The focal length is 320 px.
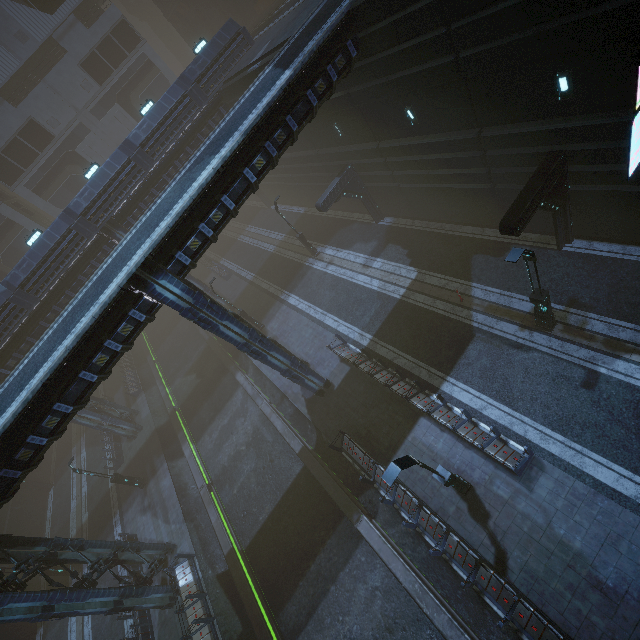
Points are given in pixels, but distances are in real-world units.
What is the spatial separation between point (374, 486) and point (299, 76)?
17060mm

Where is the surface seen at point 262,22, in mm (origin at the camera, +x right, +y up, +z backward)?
(-5155, 26670, -28688)

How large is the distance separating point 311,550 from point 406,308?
13.5m

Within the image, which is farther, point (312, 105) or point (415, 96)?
point (415, 96)

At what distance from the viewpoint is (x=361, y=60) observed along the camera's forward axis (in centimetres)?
1408

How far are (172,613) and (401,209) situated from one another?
27.6 metres

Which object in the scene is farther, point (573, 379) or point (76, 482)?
point (76, 482)

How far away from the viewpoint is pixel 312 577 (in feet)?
49.5

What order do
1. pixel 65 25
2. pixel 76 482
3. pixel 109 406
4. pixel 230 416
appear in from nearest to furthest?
pixel 230 416, pixel 109 406, pixel 76 482, pixel 65 25

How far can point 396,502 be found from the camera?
13.4 metres

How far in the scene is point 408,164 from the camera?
17.5m

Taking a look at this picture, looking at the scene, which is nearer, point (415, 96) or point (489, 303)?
point (415, 96)

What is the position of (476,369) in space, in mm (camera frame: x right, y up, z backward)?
(7068, -2236, -14453)

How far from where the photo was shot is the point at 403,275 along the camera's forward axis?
20.0 m

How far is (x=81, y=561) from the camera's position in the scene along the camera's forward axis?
53.3ft

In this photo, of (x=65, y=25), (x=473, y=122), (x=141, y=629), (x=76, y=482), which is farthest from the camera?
(x=65, y=25)

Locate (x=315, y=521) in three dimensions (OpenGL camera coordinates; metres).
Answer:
(-0.23, -10.30, -16.36)

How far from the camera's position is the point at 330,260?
82.6 ft

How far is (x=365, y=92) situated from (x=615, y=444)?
57.0 ft

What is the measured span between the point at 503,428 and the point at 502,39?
44.3 feet

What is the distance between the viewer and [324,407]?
18.3 metres

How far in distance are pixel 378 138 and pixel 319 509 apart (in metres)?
20.1

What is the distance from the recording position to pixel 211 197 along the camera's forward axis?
11531 mm
